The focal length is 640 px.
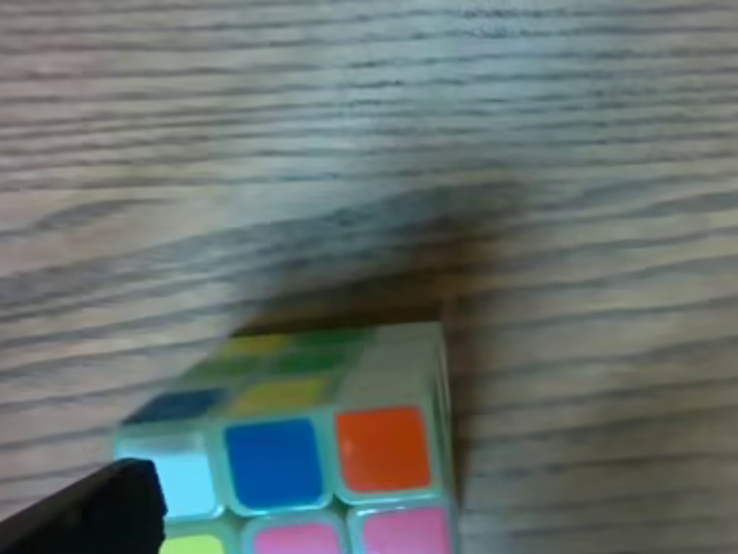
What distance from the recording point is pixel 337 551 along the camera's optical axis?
0.113 meters

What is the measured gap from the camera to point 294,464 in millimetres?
111

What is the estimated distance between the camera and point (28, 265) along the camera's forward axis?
172mm

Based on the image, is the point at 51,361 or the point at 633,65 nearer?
the point at 633,65

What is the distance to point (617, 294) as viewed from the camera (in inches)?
6.10

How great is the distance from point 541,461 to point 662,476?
0.033 m

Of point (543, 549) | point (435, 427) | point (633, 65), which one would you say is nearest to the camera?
point (435, 427)

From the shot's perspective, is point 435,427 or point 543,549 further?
point 543,549

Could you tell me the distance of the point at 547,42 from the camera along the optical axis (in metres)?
0.147

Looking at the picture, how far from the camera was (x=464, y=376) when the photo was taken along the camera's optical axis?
0.536ft

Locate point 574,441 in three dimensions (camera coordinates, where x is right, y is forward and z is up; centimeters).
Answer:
(5.4, 16.3, -4.3)

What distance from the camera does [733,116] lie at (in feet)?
0.473

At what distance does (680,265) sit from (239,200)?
112 mm

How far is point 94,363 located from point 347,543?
94 mm

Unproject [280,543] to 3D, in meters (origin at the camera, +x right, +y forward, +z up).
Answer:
(-0.015, 0.114, -0.046)

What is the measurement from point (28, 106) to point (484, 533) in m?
0.159

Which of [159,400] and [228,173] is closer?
[159,400]

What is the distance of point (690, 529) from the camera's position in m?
0.163

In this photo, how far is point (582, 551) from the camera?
0.167m

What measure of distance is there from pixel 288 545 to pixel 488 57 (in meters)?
0.114

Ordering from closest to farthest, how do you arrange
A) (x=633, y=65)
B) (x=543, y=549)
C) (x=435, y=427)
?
1. (x=435, y=427)
2. (x=633, y=65)
3. (x=543, y=549)

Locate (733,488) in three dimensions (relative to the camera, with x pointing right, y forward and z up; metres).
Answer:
(0.098, 0.159, -0.057)

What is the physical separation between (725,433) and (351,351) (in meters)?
0.102
